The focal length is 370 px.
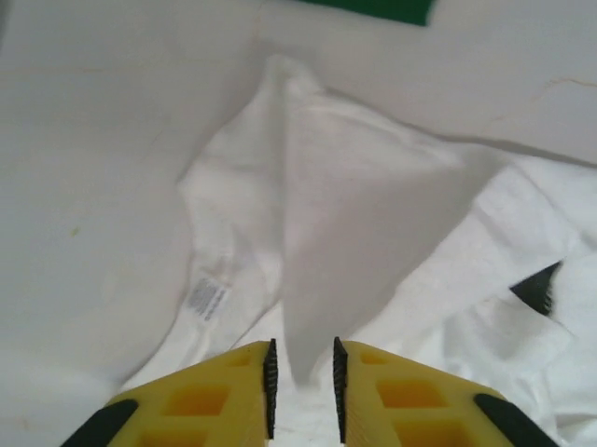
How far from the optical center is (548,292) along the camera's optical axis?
0.825 feet

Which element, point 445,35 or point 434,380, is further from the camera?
point 445,35

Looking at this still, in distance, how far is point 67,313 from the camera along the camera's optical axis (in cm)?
25.5

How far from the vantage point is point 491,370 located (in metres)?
0.249

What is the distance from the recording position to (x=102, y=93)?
0.266 m

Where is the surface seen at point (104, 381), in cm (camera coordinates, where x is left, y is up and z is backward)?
(13.5, -11.0, -25.1)

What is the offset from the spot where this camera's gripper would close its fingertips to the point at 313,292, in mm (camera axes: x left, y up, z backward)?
(-9, -14, -161)

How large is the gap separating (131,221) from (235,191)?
76mm

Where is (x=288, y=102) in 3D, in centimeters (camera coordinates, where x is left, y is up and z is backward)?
(0.7, 8.7, -26.4)

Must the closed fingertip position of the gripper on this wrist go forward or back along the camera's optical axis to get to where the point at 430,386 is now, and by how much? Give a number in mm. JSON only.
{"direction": "back", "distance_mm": 26}

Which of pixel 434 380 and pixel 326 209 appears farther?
pixel 326 209

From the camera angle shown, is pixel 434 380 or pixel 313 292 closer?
pixel 434 380

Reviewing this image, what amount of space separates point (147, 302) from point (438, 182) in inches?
8.71

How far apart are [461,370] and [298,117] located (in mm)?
209

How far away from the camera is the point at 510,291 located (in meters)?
0.251

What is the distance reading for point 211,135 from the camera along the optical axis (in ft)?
0.862

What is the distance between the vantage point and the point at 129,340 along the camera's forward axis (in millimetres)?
253

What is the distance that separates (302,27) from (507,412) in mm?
274

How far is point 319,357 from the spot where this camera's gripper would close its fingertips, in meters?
0.168

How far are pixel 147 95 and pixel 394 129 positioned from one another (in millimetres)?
180

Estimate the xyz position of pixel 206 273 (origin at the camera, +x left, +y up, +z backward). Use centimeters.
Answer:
(6.4, -3.5, -25.6)

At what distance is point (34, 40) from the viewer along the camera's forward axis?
0.881 feet

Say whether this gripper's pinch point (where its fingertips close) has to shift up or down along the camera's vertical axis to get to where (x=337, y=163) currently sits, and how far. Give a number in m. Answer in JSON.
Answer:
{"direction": "up", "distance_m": 0.077}

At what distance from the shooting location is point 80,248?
0.258 meters

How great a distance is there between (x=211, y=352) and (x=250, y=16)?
24.4cm
